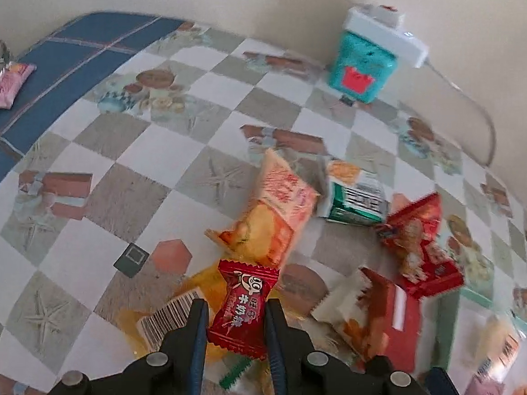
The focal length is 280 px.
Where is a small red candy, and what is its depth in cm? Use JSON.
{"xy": [241, 310], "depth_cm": 11.5}
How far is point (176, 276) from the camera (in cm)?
20.8
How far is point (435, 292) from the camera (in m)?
0.185
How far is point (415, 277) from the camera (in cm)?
19.6
